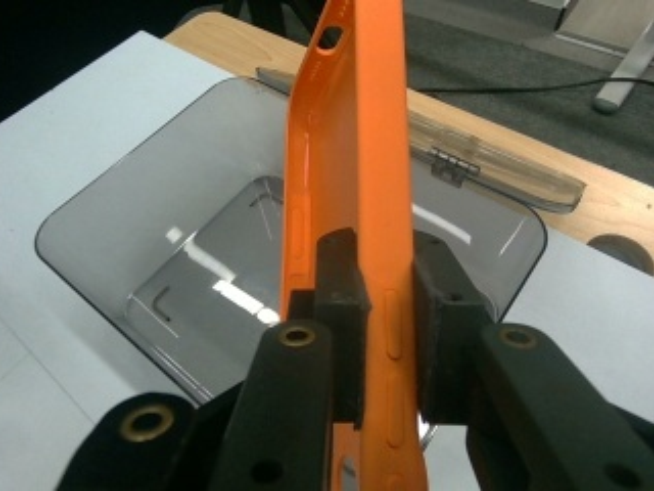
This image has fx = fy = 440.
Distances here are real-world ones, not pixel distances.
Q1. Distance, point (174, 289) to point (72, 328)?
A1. roughly 0.076m

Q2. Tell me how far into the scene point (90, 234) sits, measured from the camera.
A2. 0.269m or so.

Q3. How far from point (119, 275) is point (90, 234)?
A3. 0.045m or so.

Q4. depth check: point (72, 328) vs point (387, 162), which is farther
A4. I'd go with point (72, 328).

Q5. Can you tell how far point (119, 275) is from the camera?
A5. 0.305m or so.

